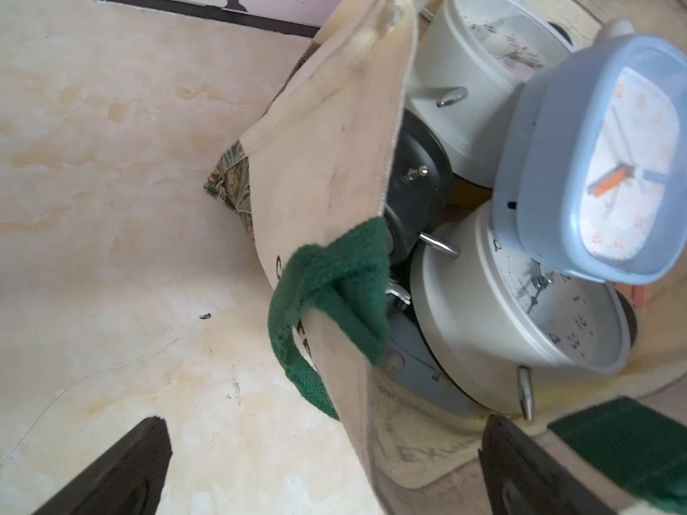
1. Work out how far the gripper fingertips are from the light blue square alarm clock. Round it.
16 centimeters.
